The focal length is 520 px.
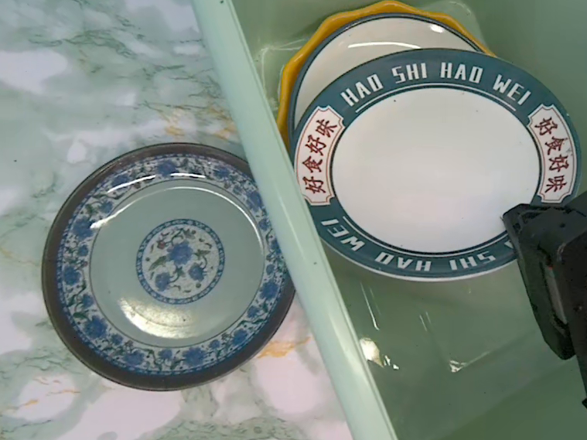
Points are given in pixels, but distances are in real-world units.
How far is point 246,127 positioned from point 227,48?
30mm

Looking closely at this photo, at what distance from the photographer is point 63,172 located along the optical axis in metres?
0.402

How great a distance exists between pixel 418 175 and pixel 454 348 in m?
0.144

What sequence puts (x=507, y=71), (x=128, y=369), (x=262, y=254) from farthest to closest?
(x=262, y=254) > (x=128, y=369) > (x=507, y=71)

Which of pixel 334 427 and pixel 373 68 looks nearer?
pixel 373 68

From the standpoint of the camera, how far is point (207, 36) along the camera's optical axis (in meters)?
0.221

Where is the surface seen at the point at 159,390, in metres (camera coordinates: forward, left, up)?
(0.362, 0.077, -0.100)

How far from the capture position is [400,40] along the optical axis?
0.405 metres

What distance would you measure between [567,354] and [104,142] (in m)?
0.332

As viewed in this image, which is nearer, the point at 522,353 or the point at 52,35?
the point at 522,353

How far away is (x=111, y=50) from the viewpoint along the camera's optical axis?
0.418 m

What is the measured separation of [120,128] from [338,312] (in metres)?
0.260

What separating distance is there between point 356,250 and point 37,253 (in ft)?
0.685

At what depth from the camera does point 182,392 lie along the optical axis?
14.94 inches

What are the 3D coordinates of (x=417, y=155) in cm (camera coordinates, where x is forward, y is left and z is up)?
(33.1, -8.2, 4.0)

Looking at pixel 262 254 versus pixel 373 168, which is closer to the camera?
pixel 373 168

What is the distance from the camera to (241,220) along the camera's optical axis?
399 millimetres

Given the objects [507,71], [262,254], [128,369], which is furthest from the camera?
[262,254]

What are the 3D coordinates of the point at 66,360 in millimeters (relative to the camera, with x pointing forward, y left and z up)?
(381, 135, -83)

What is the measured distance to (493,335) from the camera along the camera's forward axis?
15.45 inches

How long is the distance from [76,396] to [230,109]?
0.785ft

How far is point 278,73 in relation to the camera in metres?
0.418

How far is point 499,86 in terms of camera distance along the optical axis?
32.6 cm
